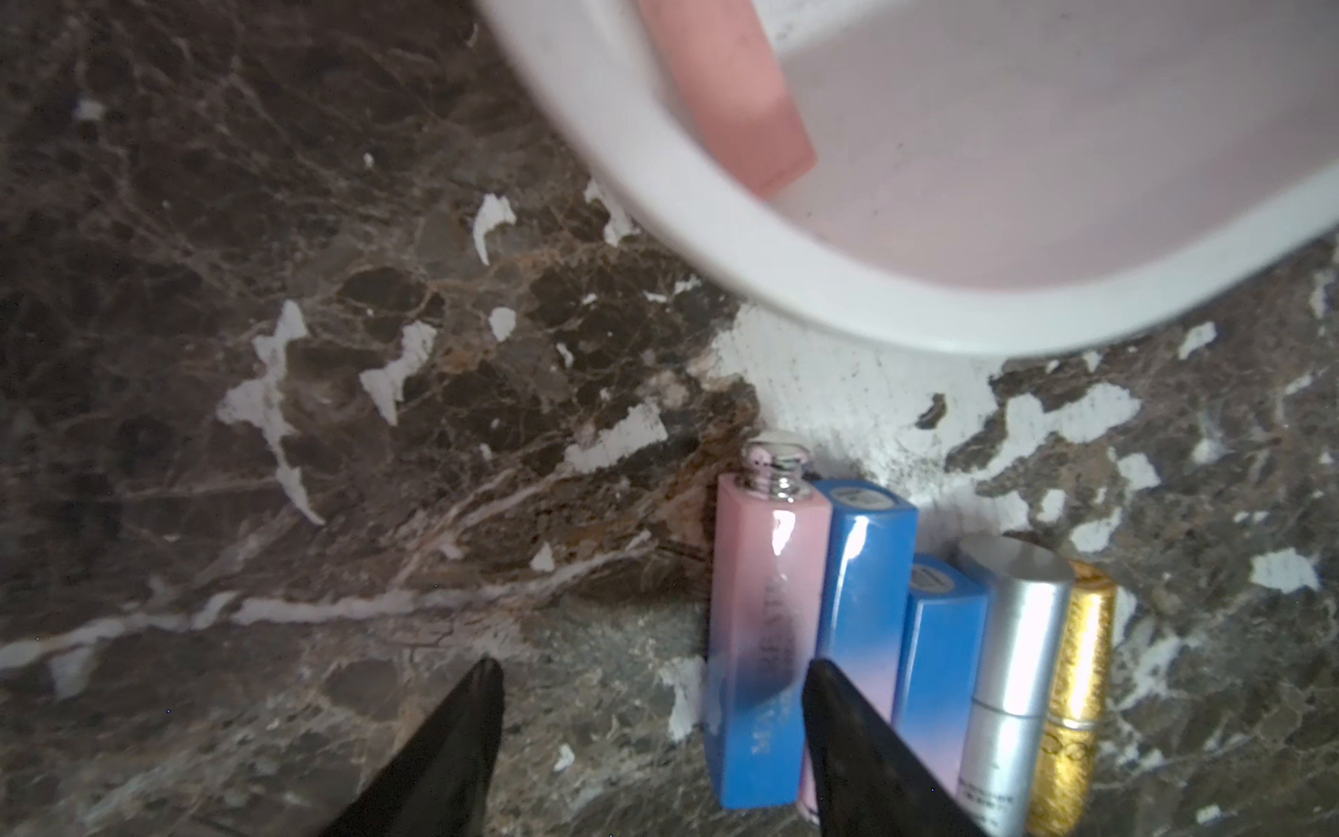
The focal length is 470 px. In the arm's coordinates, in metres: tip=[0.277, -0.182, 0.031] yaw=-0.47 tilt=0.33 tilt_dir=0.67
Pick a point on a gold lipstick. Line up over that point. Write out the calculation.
Gold lipstick: pixel (1062, 777)
Where the gripper would land: (641, 617)
Error right in the picture ≈ 0.108 m
Error up in the picture ≈ -0.042 m
Picture right, in the arm's axes = (cos(yaw), sin(yaw)) = (cos(-0.47), sin(-0.47)) = (0.892, -0.453)
Picture up, in the arm's axes = (-sin(yaw), cos(yaw)) = (0.453, 0.892)
Move = error right × picture right + error up × picture up = 0.108 × (0.892, -0.453) + (-0.042) × (0.453, 0.892) = (0.077, -0.086) m
Target = tip + move = (0.277, -0.182) + (0.077, -0.086) = (0.354, -0.268) m
Length of the move = √(0.077² + (-0.086)²) = 0.115 m
Lined up before the move (within 0.02 m)? 0.115 ≥ 0.02, so no
